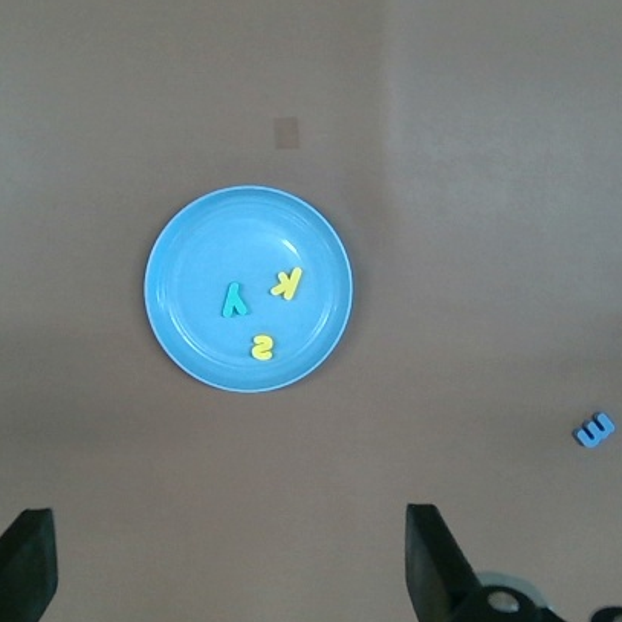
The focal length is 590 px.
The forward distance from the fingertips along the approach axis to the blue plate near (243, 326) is 16.7 in.
